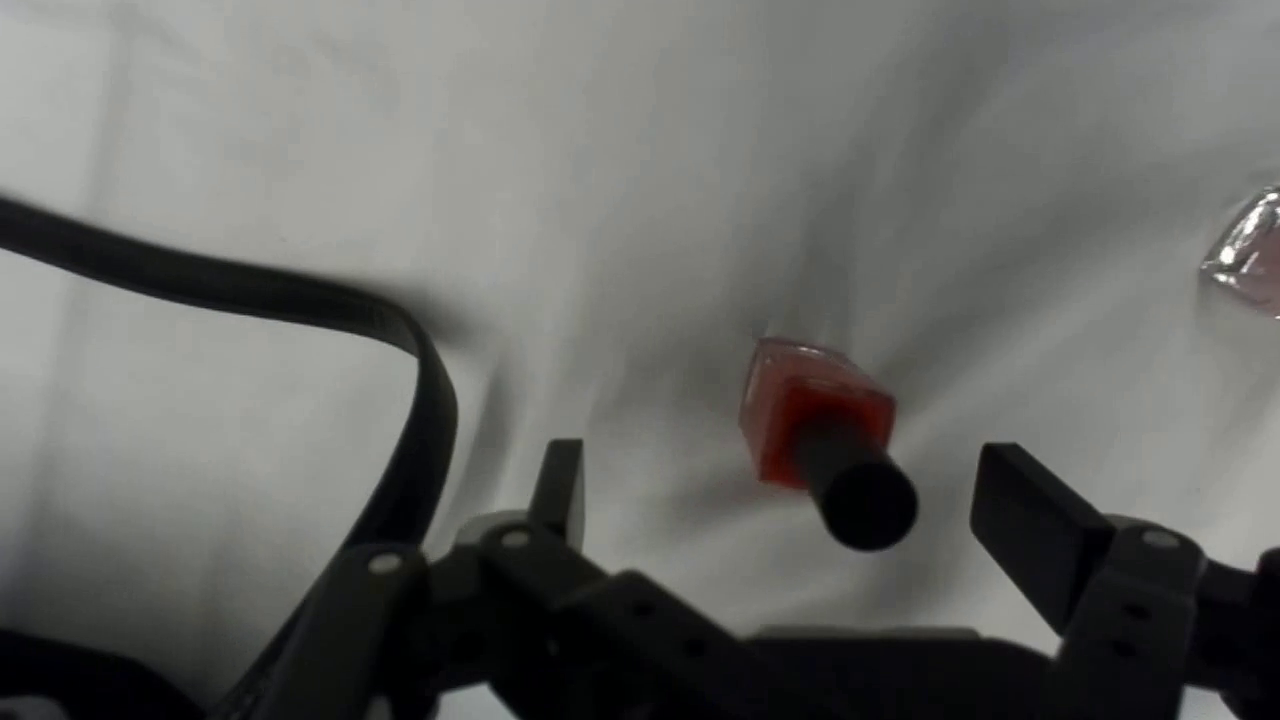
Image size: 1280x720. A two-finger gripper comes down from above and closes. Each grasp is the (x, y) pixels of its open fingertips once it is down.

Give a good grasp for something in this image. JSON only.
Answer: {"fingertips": [[744, 495], [915, 393]]}

